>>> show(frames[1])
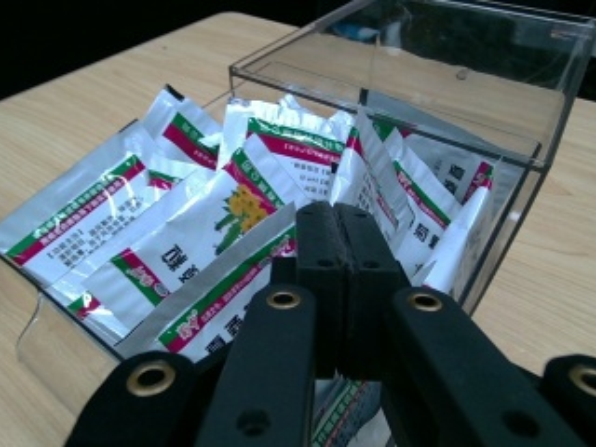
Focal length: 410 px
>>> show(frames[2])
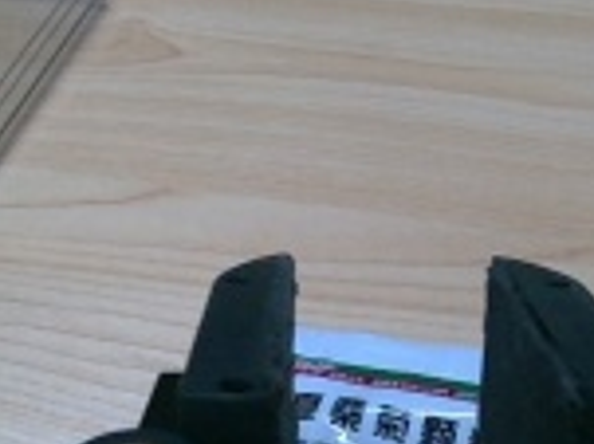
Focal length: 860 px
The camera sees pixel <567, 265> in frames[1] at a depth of 10.1 in.
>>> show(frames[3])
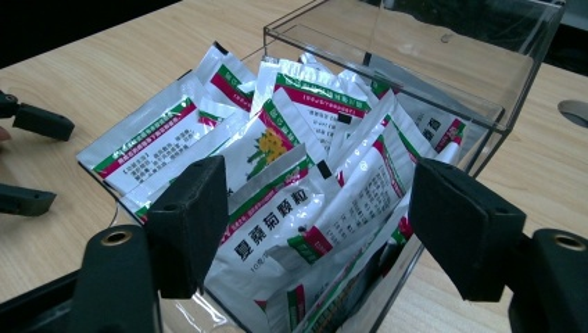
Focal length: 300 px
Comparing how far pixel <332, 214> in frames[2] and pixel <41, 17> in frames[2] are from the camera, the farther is pixel <41, 17> in frames[2].
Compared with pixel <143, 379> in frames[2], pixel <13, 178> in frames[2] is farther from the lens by 2.0 in.
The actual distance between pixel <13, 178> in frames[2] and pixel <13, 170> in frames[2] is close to 0.1 in.
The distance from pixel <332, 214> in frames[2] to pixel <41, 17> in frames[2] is 4.3 in.
